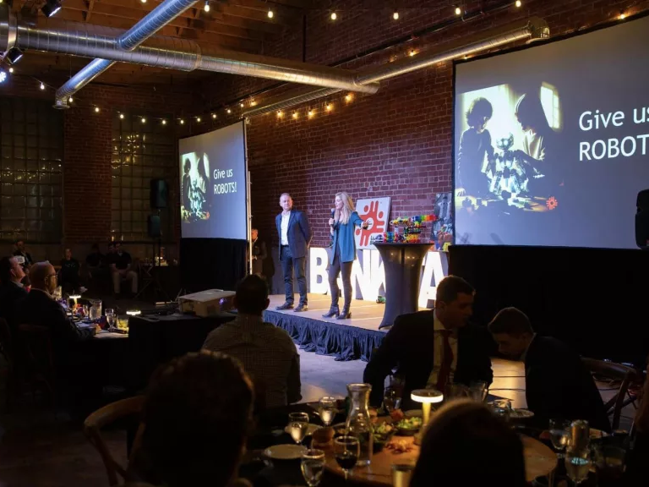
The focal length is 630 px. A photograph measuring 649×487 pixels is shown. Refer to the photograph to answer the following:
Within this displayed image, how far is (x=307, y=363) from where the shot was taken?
709 centimetres

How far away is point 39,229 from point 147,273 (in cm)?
254

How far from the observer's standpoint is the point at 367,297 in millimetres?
9701

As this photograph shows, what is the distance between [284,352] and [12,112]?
12.1 meters

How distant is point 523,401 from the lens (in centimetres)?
528

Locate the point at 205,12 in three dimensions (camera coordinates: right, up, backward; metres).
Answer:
(-2.03, 3.94, -10.62)

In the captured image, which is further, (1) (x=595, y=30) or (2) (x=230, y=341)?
(1) (x=595, y=30)

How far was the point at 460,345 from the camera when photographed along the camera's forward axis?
3.17m

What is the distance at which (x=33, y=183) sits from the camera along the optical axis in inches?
515

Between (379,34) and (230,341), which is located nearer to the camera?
(230,341)

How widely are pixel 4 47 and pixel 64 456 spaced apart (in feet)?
15.8

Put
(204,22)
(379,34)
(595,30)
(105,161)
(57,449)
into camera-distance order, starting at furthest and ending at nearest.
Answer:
1. (105,161)
2. (204,22)
3. (379,34)
4. (595,30)
5. (57,449)

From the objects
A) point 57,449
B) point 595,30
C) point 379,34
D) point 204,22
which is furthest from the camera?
point 204,22

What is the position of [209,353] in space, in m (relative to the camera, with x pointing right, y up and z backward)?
(-0.22, -0.21, -1.19)

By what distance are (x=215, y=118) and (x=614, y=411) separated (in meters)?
11.6

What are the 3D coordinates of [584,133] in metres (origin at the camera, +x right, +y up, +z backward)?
(2.48, 1.06, -6.19)

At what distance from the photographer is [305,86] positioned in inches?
393

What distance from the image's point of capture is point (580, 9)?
23.0 ft

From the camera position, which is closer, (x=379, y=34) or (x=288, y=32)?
(x=379, y=34)

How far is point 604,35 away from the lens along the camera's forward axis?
602cm

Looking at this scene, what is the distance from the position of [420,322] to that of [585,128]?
3881mm

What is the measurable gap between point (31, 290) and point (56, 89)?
950cm

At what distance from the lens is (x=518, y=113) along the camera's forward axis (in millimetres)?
6628
